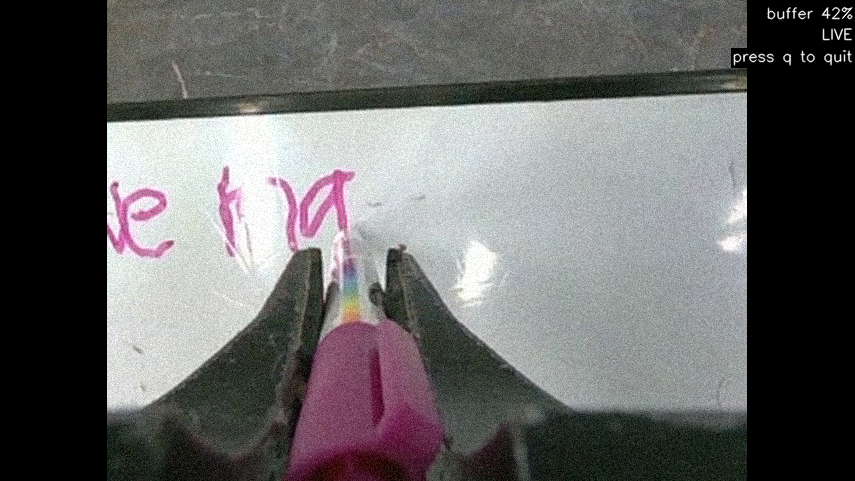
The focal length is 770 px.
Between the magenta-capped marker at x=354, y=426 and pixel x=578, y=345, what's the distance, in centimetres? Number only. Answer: 14.6
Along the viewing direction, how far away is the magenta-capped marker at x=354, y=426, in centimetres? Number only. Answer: 7.6
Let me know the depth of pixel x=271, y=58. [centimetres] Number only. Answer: 41.7
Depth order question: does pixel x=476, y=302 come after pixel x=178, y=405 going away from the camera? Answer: Yes.
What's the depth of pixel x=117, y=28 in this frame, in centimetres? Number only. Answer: 46.0
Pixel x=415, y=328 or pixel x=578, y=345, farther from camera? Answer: pixel x=578, y=345
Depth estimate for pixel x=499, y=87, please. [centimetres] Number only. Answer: 20.1
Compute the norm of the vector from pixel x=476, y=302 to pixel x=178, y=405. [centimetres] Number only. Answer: 14.5
